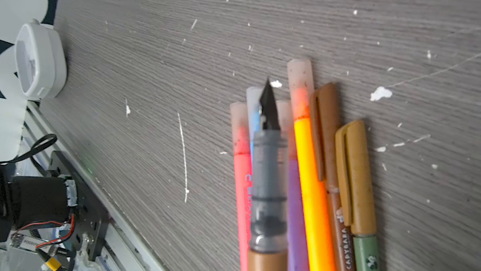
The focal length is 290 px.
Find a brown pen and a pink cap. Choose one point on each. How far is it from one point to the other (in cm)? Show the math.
Brown pen: at (324, 107), depth ≈ 16.3 cm
Pink cap: at (239, 117), depth ≈ 20.2 cm
Gap in the image plane ≈ 5.2 cm
Depth gap = 20.2 - 16.3 = 3.9 cm
Total distance = √(gap in the image plane² + depth gap²) = √(5.2² + 3.9²) = 6.5 cm
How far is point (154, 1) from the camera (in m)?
0.301
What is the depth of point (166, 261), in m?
0.268
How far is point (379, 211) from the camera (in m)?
0.154
